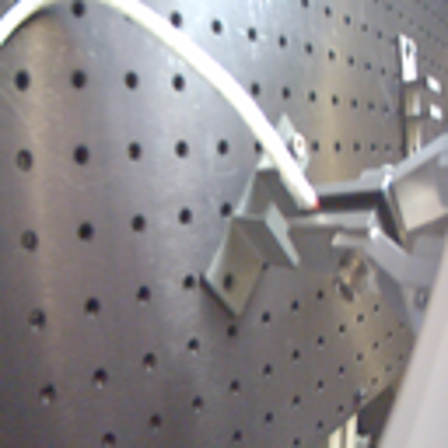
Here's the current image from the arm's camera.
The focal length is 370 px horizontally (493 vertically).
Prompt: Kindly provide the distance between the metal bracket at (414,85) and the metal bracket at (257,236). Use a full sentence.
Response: distance from the metal bracket at (414,85) to the metal bracket at (257,236) is roughly 21.9 centimetres

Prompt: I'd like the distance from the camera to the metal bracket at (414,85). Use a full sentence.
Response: The metal bracket at (414,85) is at a depth of 30.2 centimetres.

